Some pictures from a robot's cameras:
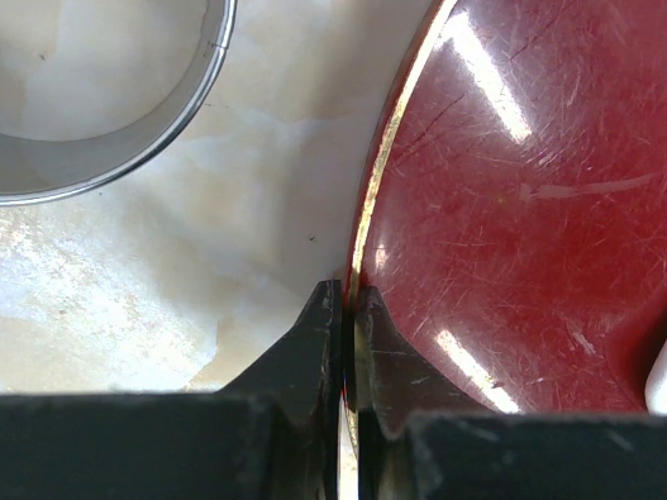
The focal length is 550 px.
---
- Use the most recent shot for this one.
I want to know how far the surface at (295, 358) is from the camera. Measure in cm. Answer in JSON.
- {"result_cm": 9.3}
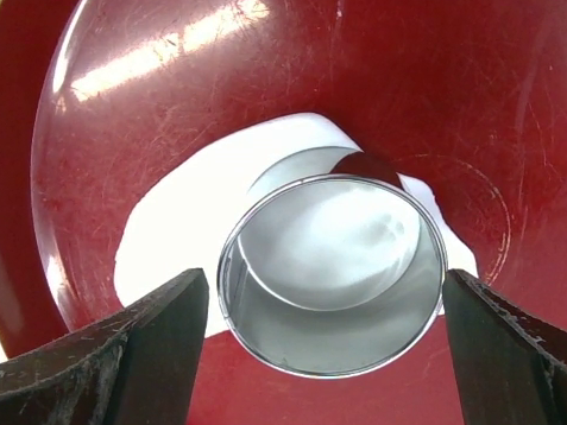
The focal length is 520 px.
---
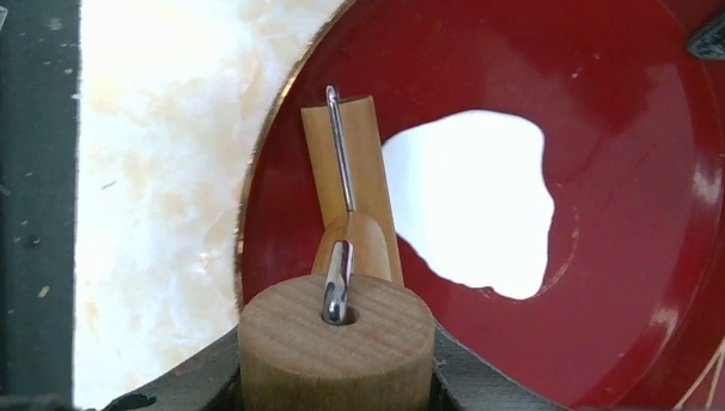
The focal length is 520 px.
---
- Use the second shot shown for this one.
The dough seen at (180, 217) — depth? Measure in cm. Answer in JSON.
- {"result_cm": 19.0}
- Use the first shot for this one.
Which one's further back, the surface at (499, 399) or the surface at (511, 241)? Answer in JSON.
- {"result": "surface at (499, 399)"}
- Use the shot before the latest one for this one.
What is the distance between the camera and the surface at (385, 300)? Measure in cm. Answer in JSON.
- {"result_cm": 17.9}
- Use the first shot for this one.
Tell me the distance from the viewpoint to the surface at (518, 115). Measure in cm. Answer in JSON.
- {"result_cm": 13.9}
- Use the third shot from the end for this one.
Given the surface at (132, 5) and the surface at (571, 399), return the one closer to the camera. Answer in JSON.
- {"result": "surface at (132, 5)"}
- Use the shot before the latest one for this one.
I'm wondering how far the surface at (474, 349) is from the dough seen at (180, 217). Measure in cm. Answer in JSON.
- {"result_cm": 11.5}
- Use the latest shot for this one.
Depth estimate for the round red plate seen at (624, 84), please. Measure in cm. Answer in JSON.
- {"result_cm": 27.3}
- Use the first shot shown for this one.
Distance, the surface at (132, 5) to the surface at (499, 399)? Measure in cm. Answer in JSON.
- {"result_cm": 15.2}
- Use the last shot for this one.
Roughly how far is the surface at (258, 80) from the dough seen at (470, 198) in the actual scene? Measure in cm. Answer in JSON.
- {"result_cm": 11.1}
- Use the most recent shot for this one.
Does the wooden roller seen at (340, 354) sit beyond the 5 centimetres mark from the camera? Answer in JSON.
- {"result": true}
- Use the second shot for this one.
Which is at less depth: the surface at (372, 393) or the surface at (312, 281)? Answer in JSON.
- {"result": "surface at (312, 281)"}
